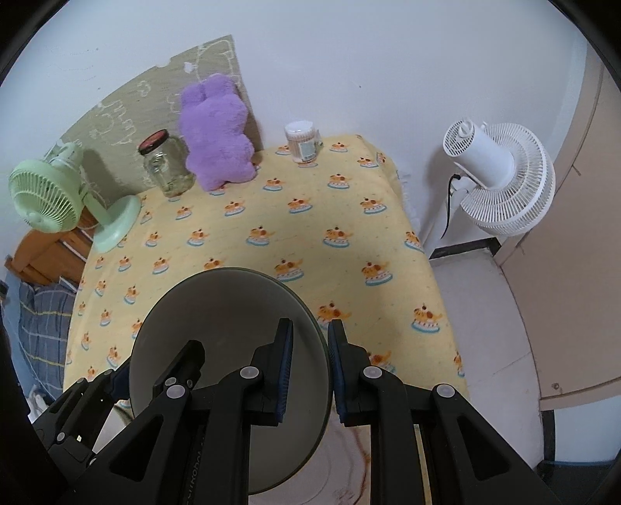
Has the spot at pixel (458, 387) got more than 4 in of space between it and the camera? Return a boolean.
True

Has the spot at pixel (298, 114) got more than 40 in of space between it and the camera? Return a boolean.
False

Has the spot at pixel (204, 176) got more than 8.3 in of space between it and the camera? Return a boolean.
True

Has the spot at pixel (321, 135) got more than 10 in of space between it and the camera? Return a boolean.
True

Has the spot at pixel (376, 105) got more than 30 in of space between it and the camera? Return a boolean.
False

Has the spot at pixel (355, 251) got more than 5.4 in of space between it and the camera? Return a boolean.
True

